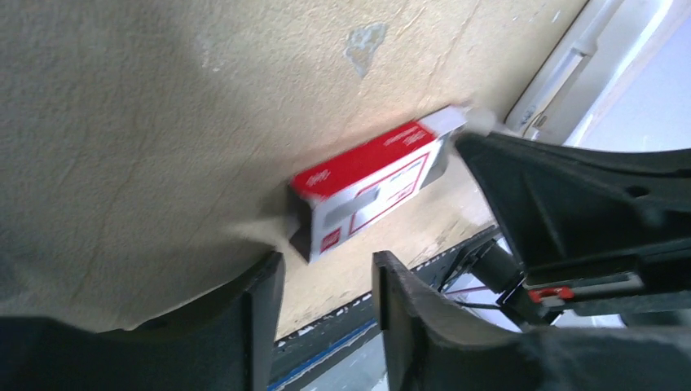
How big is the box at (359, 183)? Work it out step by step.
Physical size ≈ 9.6 cm
Opposite edges: (292, 225), (464, 118)
Size in the image = sqrt((464 - 292)^2 + (225 - 118)^2) = 203 px
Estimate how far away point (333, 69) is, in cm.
10.3
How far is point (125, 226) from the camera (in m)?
0.088
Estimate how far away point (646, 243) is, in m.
0.150
